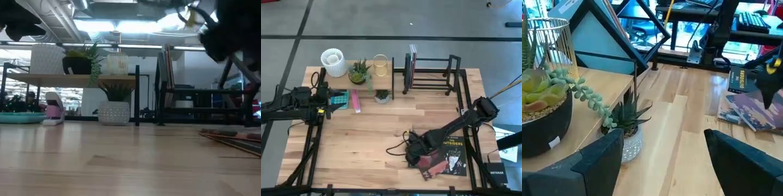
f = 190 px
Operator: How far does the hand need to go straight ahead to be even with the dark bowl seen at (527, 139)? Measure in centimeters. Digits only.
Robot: 5.3
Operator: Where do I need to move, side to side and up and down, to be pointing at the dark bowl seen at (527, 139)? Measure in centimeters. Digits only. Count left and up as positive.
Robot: (12.4, -3.3)
